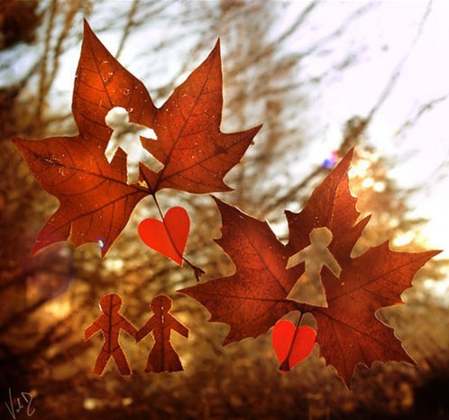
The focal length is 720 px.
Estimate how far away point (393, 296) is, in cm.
46.8
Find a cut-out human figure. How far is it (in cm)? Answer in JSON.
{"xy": [111, 333], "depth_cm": 49.8}
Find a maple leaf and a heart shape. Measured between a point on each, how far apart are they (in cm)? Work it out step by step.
Maple leaf: pixel (343, 293), depth ~ 47.5 cm
Heart shape: pixel (167, 233), depth ~ 48.7 cm
Difference in the image plane ~ 12.3 cm
Depth difference = 48.7 - 47.5 = 1.2 cm
Total distance = sqrt(difference in the image plane**2 + depth difference**2) = sqrt(12.3**2 + 1.2**2) = 12.4 cm
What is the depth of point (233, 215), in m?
0.460
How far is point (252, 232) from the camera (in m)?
0.468
